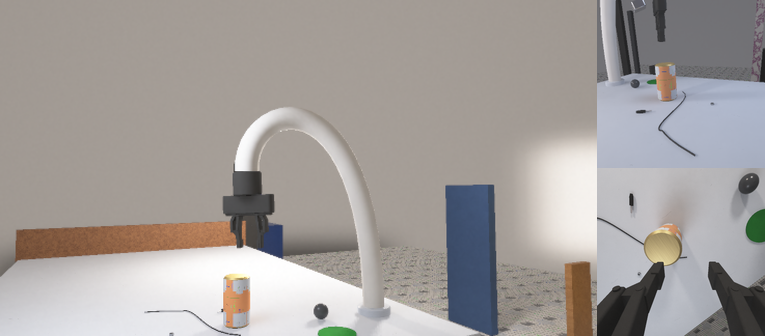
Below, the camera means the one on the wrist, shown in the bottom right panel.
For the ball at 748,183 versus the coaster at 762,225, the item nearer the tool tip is the ball.
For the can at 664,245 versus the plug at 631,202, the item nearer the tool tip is the can.
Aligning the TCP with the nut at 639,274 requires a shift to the left.
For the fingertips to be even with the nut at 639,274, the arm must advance 0.181 m.
